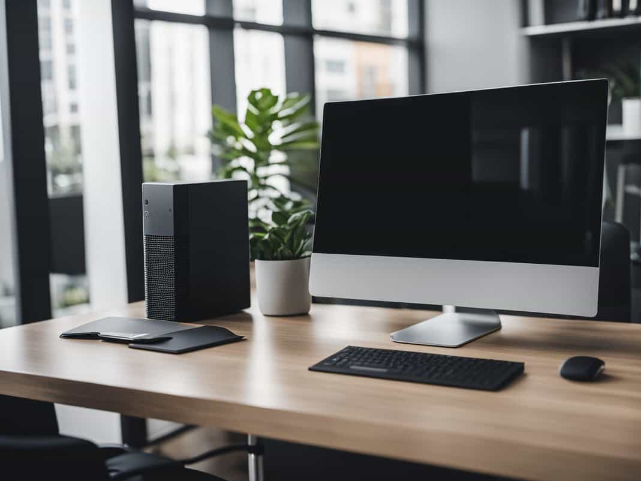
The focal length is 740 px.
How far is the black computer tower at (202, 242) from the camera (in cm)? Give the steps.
Edges: (195, 182), (195, 321)
Real span: about 33.7 cm
Span in pixels = 321 - 182 = 139 px
Depth = focal length * real span / span in pixels = 740 * 33.7 / 139 = 179.4 cm
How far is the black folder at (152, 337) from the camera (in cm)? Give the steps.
Edges: (60, 334), (243, 338)
Real span: about 39.0 cm
Span in pixels = sqrt((243 - 60)^2 + (338 - 334)^2) = 183 px
Depth = focal length * real span / span in pixels = 740 * 39.0 / 183 = 157.7 cm
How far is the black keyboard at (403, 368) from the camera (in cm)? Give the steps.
Edges: (323, 359), (519, 378)
Real span: about 33.6 cm
Span in pixels = sqrt((519 - 323)^2 + (378 - 359)^2) = 197 px
Depth = focal length * real span / span in pixels = 740 * 33.6 / 197 = 126.2 cm
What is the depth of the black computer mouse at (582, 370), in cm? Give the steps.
Edges: (560, 368), (604, 370)
Real span: about 7.3 cm
Span in pixels = sqrt((604 - 560)^2 + (370 - 368)^2) = 44 px
Depth = focal length * real span / span in pixels = 740 * 7.3 / 44 = 122.8 cm
